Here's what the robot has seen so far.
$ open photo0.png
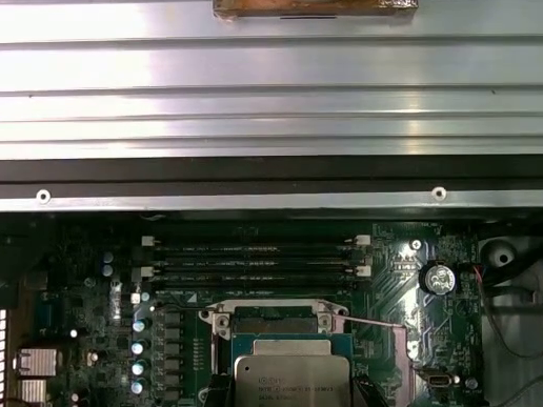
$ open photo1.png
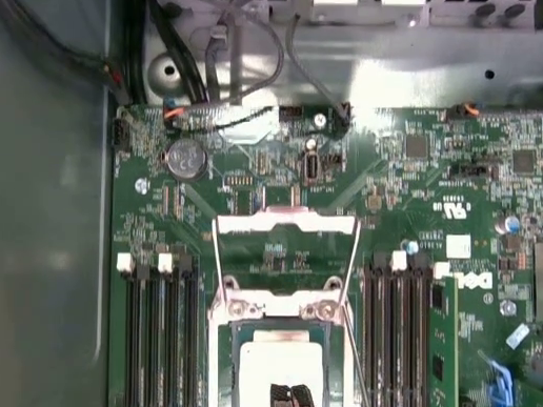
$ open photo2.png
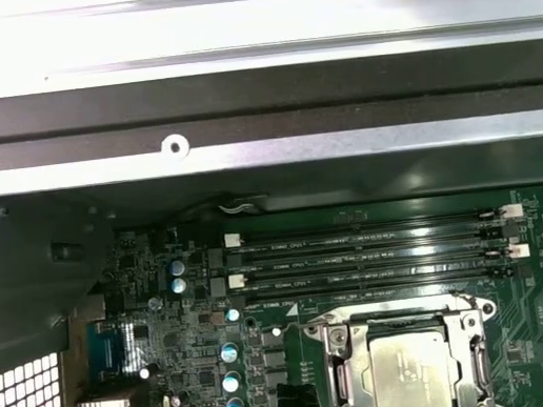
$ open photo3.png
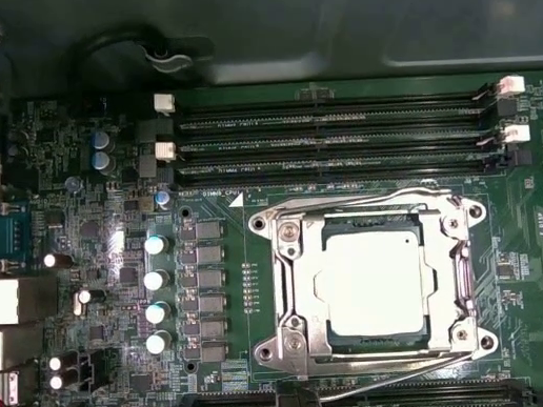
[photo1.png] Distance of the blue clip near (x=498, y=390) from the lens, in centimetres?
20.6 centimetres.
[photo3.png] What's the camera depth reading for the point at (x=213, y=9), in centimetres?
14.5 centimetres.
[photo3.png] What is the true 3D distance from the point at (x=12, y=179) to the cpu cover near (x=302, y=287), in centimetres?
12.8 centimetres.
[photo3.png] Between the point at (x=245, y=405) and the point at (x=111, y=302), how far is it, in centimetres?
7.3 centimetres.
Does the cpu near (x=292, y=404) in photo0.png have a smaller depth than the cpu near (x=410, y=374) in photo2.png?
Yes.
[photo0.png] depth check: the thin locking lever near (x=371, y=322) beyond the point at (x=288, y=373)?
Yes.
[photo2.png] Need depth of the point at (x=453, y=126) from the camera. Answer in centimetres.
7.9 centimetres.
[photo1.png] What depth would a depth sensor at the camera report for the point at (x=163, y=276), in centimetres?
20.7 centimetres.
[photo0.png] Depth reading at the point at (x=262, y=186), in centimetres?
14.5 centimetres.
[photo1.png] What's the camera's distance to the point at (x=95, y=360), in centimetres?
20.3 centimetres.
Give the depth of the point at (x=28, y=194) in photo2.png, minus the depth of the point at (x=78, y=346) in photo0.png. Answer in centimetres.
-20.0 centimetres.
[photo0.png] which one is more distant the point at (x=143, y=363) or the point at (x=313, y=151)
The point at (x=313, y=151).
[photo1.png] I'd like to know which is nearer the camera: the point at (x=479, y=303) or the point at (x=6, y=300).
The point at (x=6, y=300).
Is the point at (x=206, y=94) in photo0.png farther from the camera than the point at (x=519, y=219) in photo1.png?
Yes.
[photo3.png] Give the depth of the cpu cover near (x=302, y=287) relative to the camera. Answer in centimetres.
17.2 centimetres.
